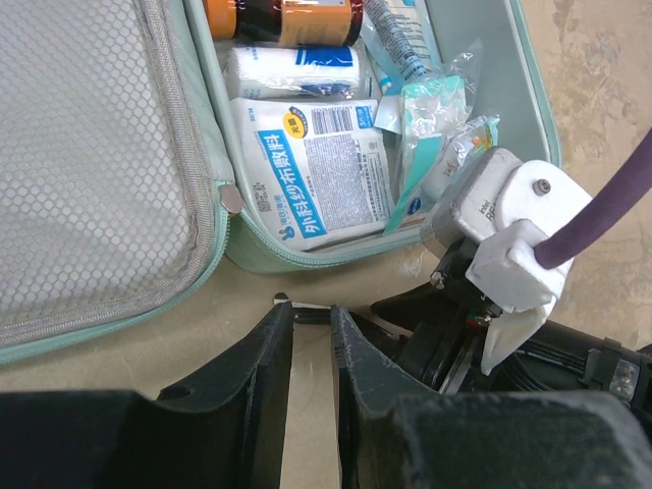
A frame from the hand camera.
Measured against the claw, the white roll at x=261, y=73 lies left.
The forward distance from the fingertips along the gripper's pointing direction to the white gauze packet is 5.0 inches.
The camera is separated from the white roll at x=261, y=73 by 9.3 inches.
